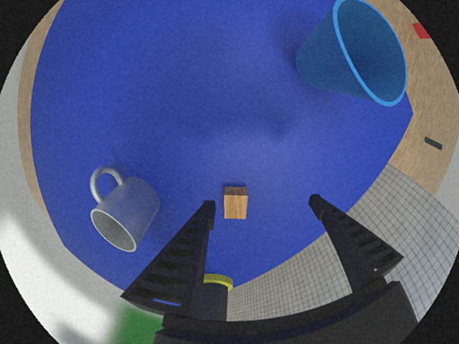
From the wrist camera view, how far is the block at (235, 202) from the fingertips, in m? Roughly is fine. roughly 0.08 m
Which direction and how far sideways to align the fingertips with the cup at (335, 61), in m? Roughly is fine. Around 0.04 m right.
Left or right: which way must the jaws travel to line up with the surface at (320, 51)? Confirmed: right.
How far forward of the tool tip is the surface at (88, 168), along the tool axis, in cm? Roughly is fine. Estimated 9 cm.
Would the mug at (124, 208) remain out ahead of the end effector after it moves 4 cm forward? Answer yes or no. no
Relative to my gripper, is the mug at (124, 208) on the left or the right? For the mug at (124, 208), it's left.
